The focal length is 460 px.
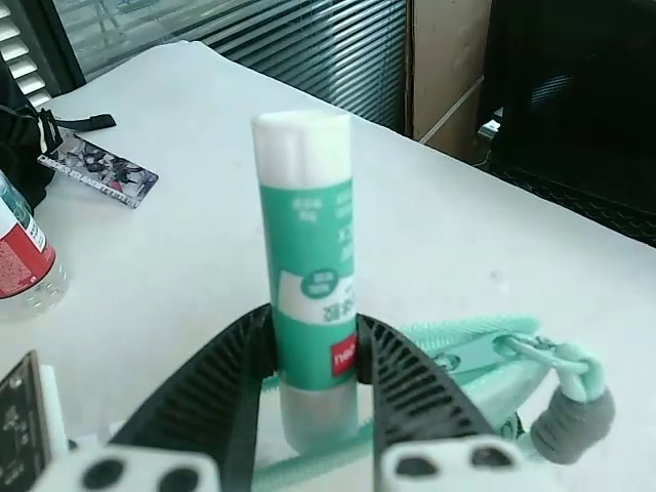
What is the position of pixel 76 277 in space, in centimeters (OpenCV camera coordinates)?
(-22.2, 2.6, 39.1)

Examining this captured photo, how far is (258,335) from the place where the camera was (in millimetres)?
121

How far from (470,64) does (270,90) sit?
754mm

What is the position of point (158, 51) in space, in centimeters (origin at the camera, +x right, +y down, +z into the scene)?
(-24.9, -26.7, 63.7)

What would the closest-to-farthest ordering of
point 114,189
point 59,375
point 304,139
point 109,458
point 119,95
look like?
point 109,458 → point 304,139 → point 59,375 → point 114,189 → point 119,95

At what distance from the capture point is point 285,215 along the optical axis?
10.8 cm

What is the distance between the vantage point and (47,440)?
107 millimetres

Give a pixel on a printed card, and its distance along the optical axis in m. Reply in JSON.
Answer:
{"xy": [96, 165], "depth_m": 0.446}

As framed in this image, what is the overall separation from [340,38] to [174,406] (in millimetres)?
940

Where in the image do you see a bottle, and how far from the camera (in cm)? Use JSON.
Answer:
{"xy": [19, 256], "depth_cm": 32.9}

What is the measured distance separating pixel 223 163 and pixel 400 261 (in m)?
0.218

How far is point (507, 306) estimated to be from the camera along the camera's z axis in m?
0.367

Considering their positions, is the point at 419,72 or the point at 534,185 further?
the point at 419,72

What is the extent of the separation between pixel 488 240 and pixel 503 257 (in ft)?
0.071

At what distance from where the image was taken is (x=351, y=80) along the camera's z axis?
1.000 m

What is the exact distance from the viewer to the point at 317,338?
0.122 metres

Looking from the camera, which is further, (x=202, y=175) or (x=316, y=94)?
(x=316, y=94)

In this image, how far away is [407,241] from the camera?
0.413 m

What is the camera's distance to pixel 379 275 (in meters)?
0.390

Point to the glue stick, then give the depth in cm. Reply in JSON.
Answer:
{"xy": [308, 296], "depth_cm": 11.6}
